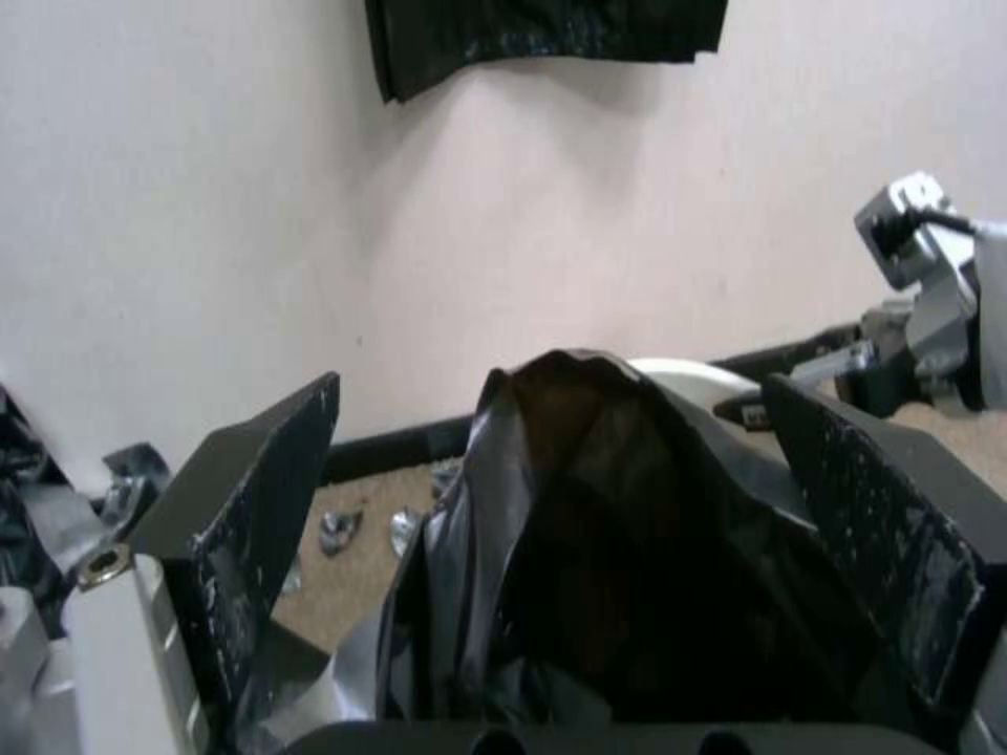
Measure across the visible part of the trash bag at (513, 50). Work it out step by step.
True size: about 28.0 cm
Edge pixels: (372, 50), (715, 50)
Size in pixels = 715 - 372 = 343 px
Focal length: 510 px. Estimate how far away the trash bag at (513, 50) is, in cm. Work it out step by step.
Distance = focal length * true size / size in pixels = 510 * 28.0 / 343 = 41.6 cm
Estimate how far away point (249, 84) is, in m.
0.434
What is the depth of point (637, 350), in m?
0.674
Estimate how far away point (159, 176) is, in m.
0.456
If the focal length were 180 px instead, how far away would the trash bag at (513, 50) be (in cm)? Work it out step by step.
Distance = focal length * true size / size in pixels = 180 * 28.0 / 343 = 14.7 cm
